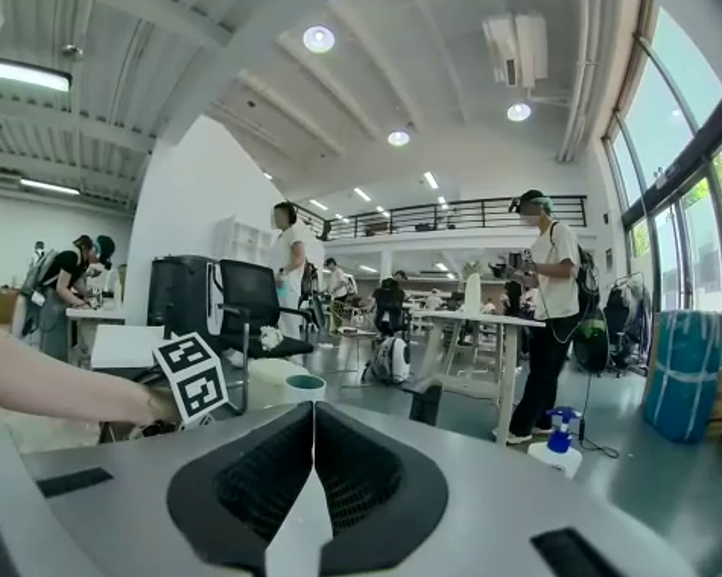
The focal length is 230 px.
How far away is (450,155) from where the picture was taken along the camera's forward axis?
5318 millimetres

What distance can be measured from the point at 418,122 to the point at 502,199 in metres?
2.800

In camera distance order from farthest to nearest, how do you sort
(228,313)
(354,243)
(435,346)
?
(354,243), (228,313), (435,346)

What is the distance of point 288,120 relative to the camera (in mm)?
5015

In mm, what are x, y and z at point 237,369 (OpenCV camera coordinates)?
(-1118, 762, 1856)

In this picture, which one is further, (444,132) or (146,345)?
(444,132)

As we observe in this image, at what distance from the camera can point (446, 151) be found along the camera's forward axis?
5356mm

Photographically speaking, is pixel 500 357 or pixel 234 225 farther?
pixel 234 225

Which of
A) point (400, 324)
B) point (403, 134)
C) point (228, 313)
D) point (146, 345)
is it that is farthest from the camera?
point (403, 134)

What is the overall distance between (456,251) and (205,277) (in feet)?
17.554

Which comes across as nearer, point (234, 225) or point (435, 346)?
point (435, 346)

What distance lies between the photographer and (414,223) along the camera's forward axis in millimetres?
6453

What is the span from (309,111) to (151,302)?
228.97 inches

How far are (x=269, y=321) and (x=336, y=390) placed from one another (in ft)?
2.574

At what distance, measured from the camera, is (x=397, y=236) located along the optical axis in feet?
20.181

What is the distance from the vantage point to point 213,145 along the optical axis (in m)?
2.655

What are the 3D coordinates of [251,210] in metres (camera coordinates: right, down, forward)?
(-1.733, -1.290, 3.338)

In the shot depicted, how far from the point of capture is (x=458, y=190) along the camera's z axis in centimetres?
579.0

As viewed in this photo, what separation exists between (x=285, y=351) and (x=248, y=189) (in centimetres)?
319.8

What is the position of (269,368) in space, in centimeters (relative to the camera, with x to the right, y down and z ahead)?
(-40.4, 36.5, 94.9)

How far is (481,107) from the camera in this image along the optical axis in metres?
4.339

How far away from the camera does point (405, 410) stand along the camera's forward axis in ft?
5.064

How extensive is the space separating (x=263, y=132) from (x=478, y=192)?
569.9cm
